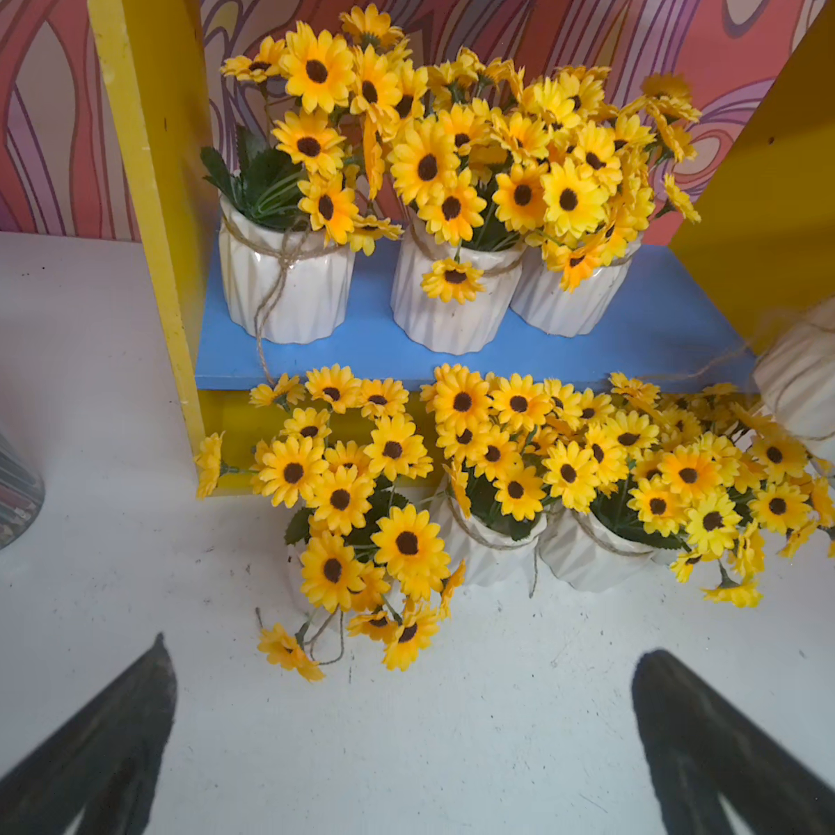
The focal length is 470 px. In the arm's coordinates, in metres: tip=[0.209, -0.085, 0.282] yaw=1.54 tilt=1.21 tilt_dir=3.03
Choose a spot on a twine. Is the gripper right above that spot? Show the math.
Twine: pixel (289, 256)
Going straight down, the gripper lands at: (305, 801)
Error right in the picture ≈ -0.056 m
Error up in the picture ≈ 0.224 m
Picture right, in the arm's axes = (cos(yaw), sin(yaw)) = (cos(1.54), sin(1.54)) = (0.031, 1.000)
Picture up, in the arm's axes = (-sin(yaw), cos(yaw)) = (-1.000, 0.031)
Move = error right × picture right + error up × picture up = -0.056 × (0.031, 1.000) + 0.224 × (-1.000, 0.031) = (-0.226, -0.049) m
Goal = tip + move = (0.209, -0.085) + (-0.226, -0.049) = (-0.017, -0.134) m
Distance to move = √((-0.226)² + (-0.049)²) = 0.231 m
Lined up (within 0.02 m)? 0.231 ≥ 0.02, so no
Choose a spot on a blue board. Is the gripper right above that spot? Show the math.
Blue board: pixel (659, 335)
Going straight down, the gripper lands at: (305, 801)
Error right in the picture ≈ 0.267 m
Error up in the picture ≈ 0.306 m
Picture right, in the arm's axes = (cos(yaw), sin(yaw)) = (cos(1.54), sin(1.54)) = (0.031, 1.000)
Picture up, in the arm's axes = (-sin(yaw), cos(yaw)) = (-1.000, 0.031)
Move = error right × picture right + error up × picture up = 0.267 × (0.031, 1.000) + 0.306 × (-1.000, 0.031) = (-0.298, 0.276) m
Goal = tip + move = (0.209, -0.085) + (-0.298, 0.276) = (-0.089, 0.191) m
Distance to move = √((-0.298)² + 0.276²) = 0.406 m
Lined up (within 0.02 m)? 0.406 ≥ 0.02, so no
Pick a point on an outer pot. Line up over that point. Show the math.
Outer pot: pixel (307, 314)
Going straight down, the gripper lands at: (305, 801)
Error right in the picture ≈ -0.042 m
Error up in the picture ≈ 0.229 m
Picture right, in the arm's axes = (cos(yaw), sin(yaw)) = (cos(1.54), sin(1.54)) = (0.031, 1.000)
Picture up, in the arm's axes = (-sin(yaw), cos(yaw)) = (-1.000, 0.031)
Move = error right × picture right + error up × picture up = -0.042 × (0.031, 1.000) + 0.229 × (-1.000, 0.031) = (-0.230, -0.035) m
Goal = tip + move = (0.209, -0.085) + (-0.230, -0.035) = (-0.021, -0.120) m
Distance to move = √((-0.230)² + (-0.035)²) = 0.233 m
Lined up already (within 0.02 m)? 0.233 ≥ 0.02, so no
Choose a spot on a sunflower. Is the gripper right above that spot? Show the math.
Sunflower: pixel (316, 62)
Going straight down, the gripper lands at: (305, 801)
Error right in the picture ≈ -0.049 m, ignoring height (the point only appears right of the landing spot because of the viewpoint)
Error up in the picture ≈ 0.238 m
Picture right, in the arm's axes = (cos(yaw), sin(yaw)) = (cos(1.54), sin(1.54)) = (0.031, 1.000)
Picture up, in the arm's axes = (-sin(yaw), cos(yaw)) = (-1.000, 0.031)
Move = error right × picture right + error up × picture up = -0.049 × (0.031, 1.000) + 0.238 × (-1.000, 0.031) = (-0.240, -0.042) m
Goal = tip + move = (0.209, -0.085) + (-0.240, -0.042) = (-0.031, -0.127) m
Distance to move = √((-0.240)² + (-0.042)²) = 0.244 m
Lined up (within 0.02 m)? 0.244 ≥ 0.02, so no
